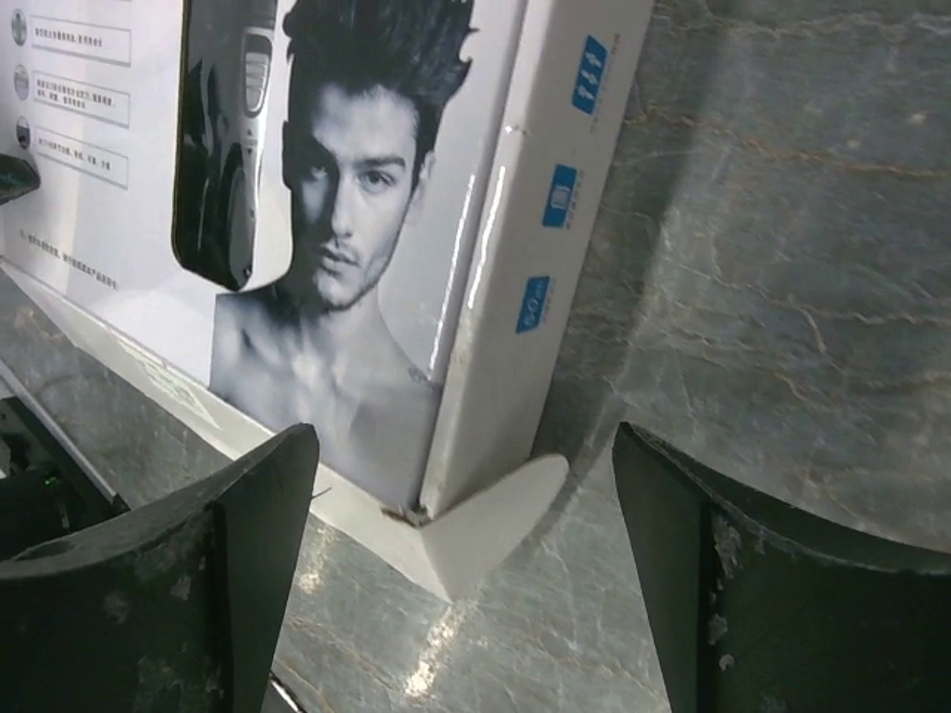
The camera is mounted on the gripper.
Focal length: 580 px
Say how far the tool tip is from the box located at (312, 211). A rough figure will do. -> Around 0.07m to the box located at (312, 211).
